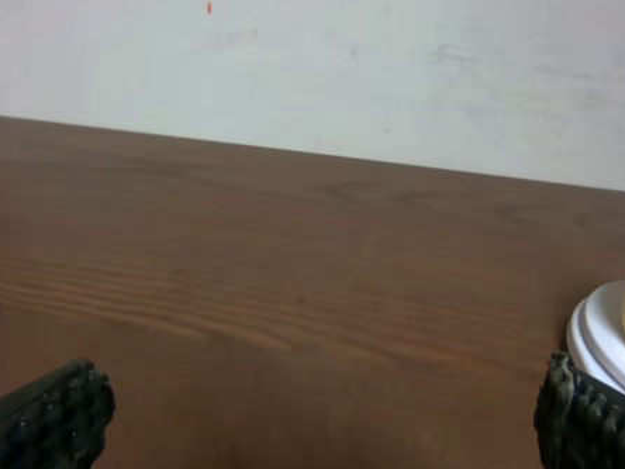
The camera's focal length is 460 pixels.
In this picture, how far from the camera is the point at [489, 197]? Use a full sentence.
Seen from the camera, the point at [489, 197] lies at a depth of 0.536 m.
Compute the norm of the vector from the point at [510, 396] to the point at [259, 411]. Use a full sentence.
The point at [510, 396] and the point at [259, 411] sit about 0.162 m from each other.
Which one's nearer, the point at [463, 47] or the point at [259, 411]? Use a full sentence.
In the depth comparison of the point at [463, 47] and the point at [259, 411], the closer one is the point at [259, 411].
